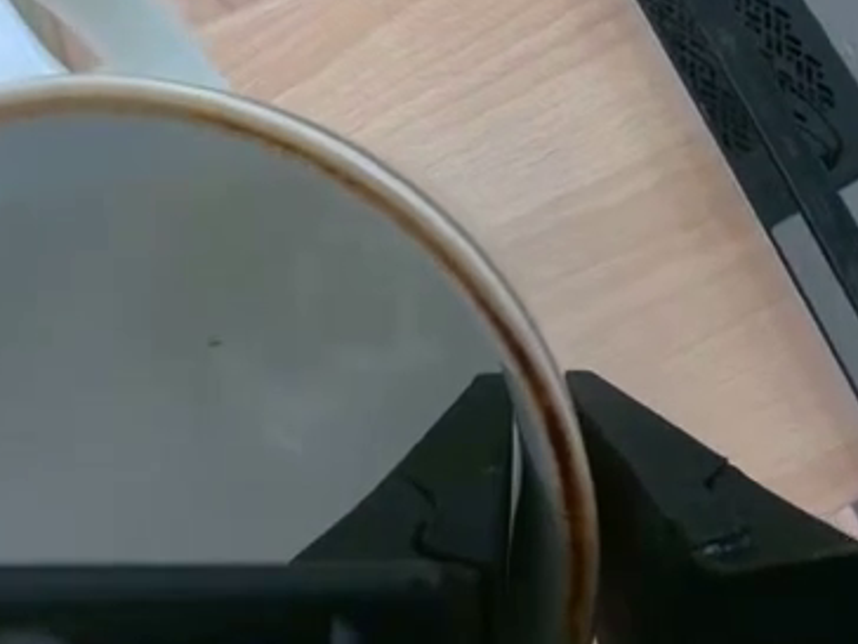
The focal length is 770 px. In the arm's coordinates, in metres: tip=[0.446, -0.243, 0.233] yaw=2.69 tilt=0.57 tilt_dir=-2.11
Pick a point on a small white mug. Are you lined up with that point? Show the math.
Small white mug: at (102, 406)
Going straight down, the gripper lands at: (528, 400)
Gap right in the image ≈ -0.064 m
Gap up in the image ≈ -0.001 m
Image right, in the arm's axes = (cos(yaw), sin(yaw)) = (cos(2.69), sin(2.69)) = (-0.900, 0.436)
Image up, in the arm's axes = (-sin(yaw), cos(yaw)) = (-0.436, -0.900)
Move = gap right · image right + gap up · image up = -0.064 · (-0.900, 0.436) + (-0.001) · (-0.436, -0.900) = (0.058, -0.027) m
Target = tip + move = (0.446, -0.243) + (0.058, -0.027) = (0.504, -0.270) m
Distance to move = √(0.058² + (-0.027)²) = 0.064 m
Lined up (within 0.02 m)? 0.064 ≥ 0.02, so no
